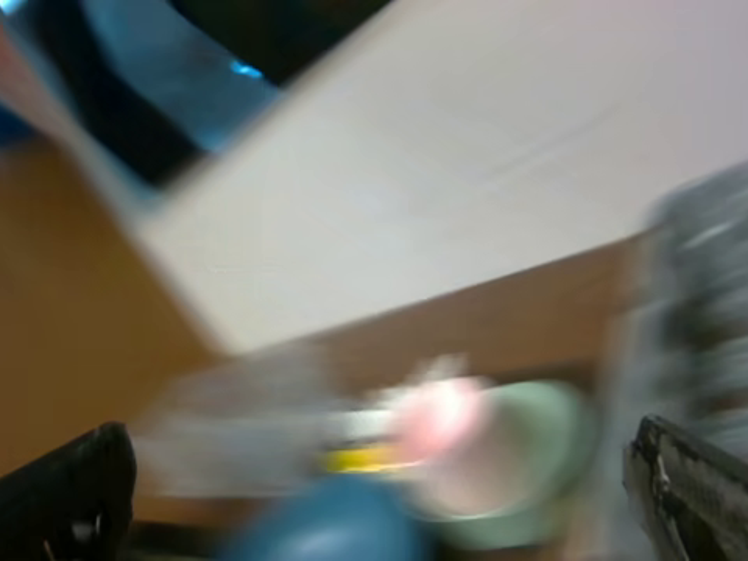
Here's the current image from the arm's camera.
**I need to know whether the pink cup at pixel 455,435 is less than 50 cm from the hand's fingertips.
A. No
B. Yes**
B

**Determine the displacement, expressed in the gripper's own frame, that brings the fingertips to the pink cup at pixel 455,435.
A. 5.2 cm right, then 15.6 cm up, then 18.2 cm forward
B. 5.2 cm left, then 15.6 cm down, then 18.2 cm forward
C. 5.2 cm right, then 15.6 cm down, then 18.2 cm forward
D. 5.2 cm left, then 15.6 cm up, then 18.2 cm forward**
C

